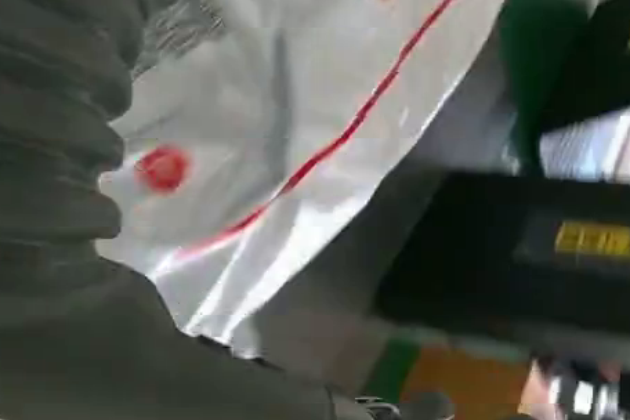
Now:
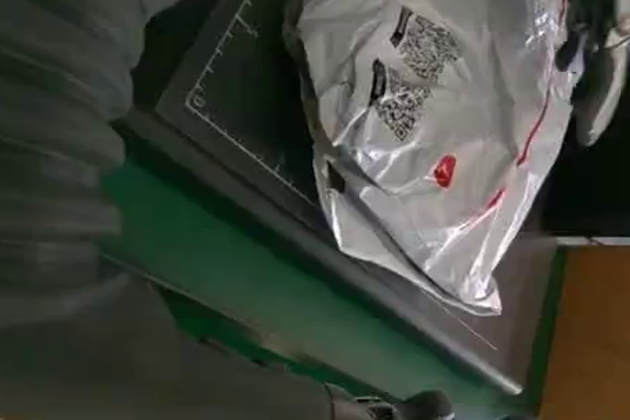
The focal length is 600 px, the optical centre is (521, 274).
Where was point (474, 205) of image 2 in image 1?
[207, 224]
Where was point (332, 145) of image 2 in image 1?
out of view
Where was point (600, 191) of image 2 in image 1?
[450, 280]
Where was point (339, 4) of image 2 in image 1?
out of view
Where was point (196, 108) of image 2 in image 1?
out of view
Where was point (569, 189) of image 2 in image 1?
[417, 273]
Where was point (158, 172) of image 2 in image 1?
out of view
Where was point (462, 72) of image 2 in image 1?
[231, 56]
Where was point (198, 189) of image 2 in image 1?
out of view
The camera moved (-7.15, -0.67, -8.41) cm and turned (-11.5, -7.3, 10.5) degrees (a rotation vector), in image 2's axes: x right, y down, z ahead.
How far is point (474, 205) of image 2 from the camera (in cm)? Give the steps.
Match in image 1: (207, 224)
Lens distortion: small
Corrected for the turn = (207, 224) rotated by (11.5, 7.3, -10.5) degrees = (277, 157)
Shift in x = 277 - 474 = -197 px
Pixels from centre = 277 - 521 = -244 px
Depth = (focal length * move right - pixels from centre * move ahead) / shift = (600 * (-7.15) - (-244) * (-8.41)) / (-197) = (-4290 - 2052.04) / (-197) = -6342.04 / (-197) = 32.2 cm
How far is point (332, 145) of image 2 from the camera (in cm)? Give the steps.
Match in image 1: out of view, so can't triangulate
Depth ~ 24.6 cm
